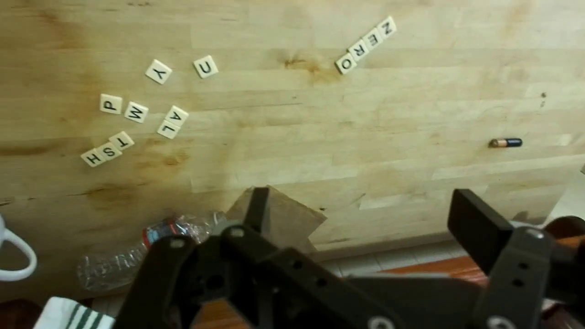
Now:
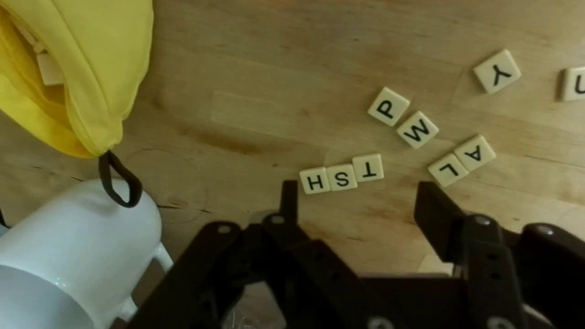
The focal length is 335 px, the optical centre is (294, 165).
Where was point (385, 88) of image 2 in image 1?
[101, 94]
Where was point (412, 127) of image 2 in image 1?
[131, 111]
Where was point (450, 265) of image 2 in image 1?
[208, 181]
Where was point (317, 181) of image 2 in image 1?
[94, 157]
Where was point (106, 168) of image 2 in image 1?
out of view
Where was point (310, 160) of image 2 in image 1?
[83, 146]
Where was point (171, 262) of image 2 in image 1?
[18, 238]
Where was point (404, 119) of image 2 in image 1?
[125, 108]
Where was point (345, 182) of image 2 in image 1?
[112, 153]
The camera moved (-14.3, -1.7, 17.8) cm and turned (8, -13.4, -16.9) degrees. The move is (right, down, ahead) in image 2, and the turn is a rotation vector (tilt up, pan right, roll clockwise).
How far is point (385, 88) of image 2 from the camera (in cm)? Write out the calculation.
Match in image 1: (101, 94)
Lens distortion: small
With the camera's turn undone = (101, 94) rotated by (-8, 13.4, 16.9) degrees = (216, 109)
Disparity in x = 216 - 385 = -169 px
Pixels from centre = 216 - 294 = -78 px
Depth = (focal length × move right - pixels from centre × move ahead) / disparity = (335 × (-14.3) - (-78) × 17.8) / (-169) = (-4790.5 - (-1388.4)) / (-169) = -3402.1 / (-169) = 20.1 cm
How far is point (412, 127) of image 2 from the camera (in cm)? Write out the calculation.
Match in image 1: (131, 111)
Lens distortion: small
With the camera's turn undone = (131, 111) rotated by (-8, 13.4, 16.9) degrees = (234, 130)
Disparity in x = 234 - 412 = -178 px
Pixels from centre = 234 - 294 = -60 px
Depth = (focal length × move right - pixels from centre × move ahead) / disparity = (335 × (-14.3) - (-60) × 17.8) / (-178) = (-4790.5 - (-1068)) / (-178) = -3722.5 / (-178) = 20.9 cm
